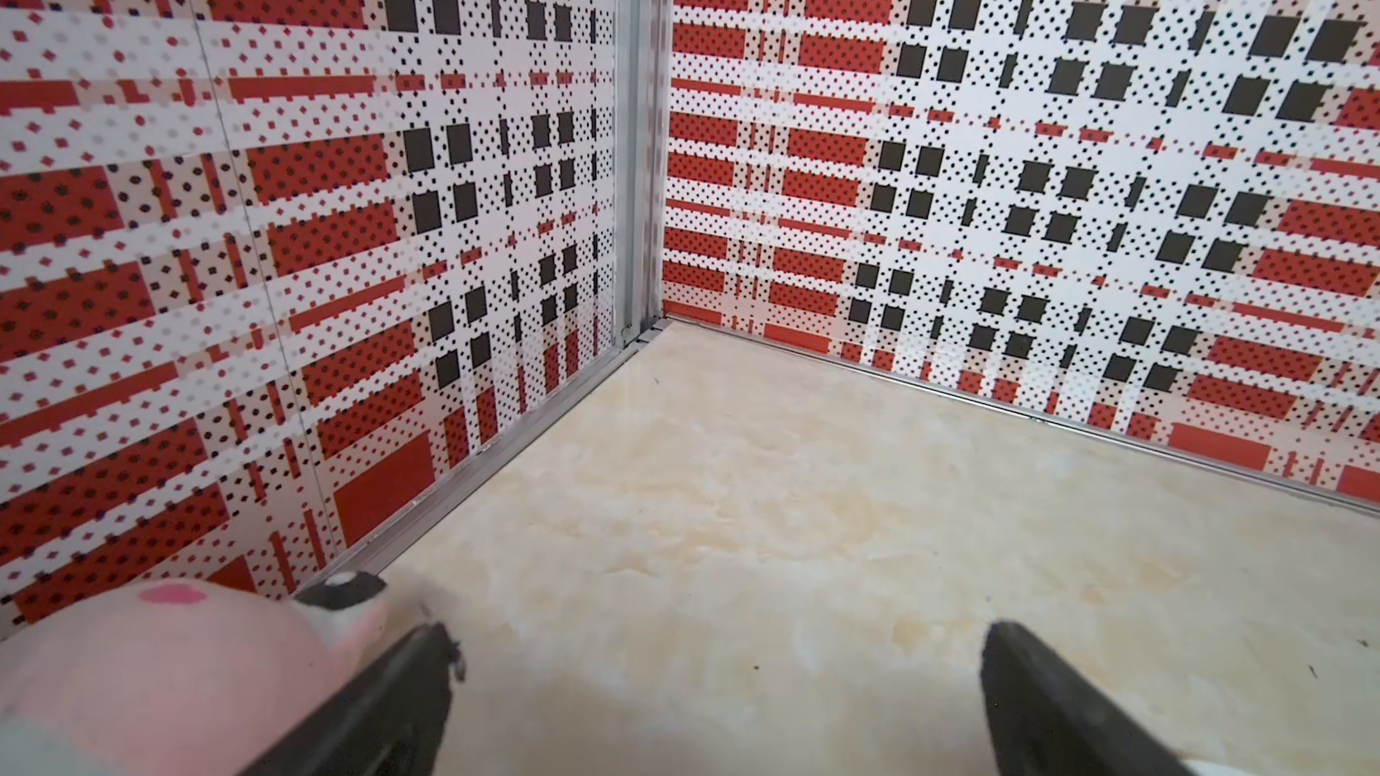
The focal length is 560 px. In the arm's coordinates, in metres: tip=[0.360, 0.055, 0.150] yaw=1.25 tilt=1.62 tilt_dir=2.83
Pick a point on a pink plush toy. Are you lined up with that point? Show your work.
Pink plush toy: pixel (112, 714)
Spot straight below the gripper: below the image
Gap right in the image ≈ -0.141 m
Gap up in the image ≈ 0.022 m
Image right, in the arm's axes = (cos(yaw), sin(yaw)) = (cos(1.25), sin(1.25)) = (0.315, 0.949)
Image up, in the arm's axes = (-sin(yaw), cos(yaw)) = (-0.949, 0.315)
Move = gap right · image right + gap up · image up = -0.141 · (0.315, 0.949) + 0.022 · (-0.949, 0.315) = (-0.065, -0.127) m
New position = tip + move = (0.360, 0.055) + (-0.065, -0.127) = (0.295, -0.072) m
Length of the move = √((-0.065)² + (-0.127)²) = 0.143 m
Lined up (within 0.02 m)? 0.143 ≥ 0.02, so no
